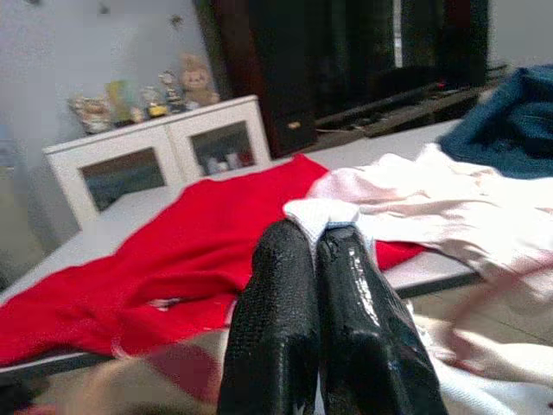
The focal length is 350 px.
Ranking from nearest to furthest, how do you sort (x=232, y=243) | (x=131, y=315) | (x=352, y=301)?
(x=352, y=301) → (x=131, y=315) → (x=232, y=243)

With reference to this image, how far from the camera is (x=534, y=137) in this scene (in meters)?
0.568

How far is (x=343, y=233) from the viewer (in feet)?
0.278

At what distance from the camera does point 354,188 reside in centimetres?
46.6

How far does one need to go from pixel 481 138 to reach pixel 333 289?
0.686m

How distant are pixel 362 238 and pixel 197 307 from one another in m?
0.341

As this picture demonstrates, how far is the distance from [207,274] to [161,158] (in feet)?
3.040

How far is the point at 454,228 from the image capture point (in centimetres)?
37.8

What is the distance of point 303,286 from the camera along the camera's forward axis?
66mm

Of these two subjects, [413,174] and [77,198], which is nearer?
[413,174]

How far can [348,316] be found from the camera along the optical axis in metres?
0.061

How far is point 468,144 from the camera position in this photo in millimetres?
625

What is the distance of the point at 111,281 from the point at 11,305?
0.389 feet

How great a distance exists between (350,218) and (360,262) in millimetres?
20

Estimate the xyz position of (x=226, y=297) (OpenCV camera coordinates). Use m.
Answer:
(-0.061, 0.102, 0.392)

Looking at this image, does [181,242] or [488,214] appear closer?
[488,214]

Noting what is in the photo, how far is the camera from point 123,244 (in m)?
0.608

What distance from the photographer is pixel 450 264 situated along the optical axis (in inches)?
14.80

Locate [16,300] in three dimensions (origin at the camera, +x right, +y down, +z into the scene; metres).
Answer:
(-0.343, 0.120, 0.448)

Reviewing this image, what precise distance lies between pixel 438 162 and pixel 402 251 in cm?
18.0

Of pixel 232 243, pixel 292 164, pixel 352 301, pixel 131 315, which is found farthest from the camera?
pixel 292 164

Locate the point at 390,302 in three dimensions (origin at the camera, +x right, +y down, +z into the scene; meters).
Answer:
(0.021, 0.018, 0.066)

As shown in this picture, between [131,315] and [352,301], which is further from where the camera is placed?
[131,315]
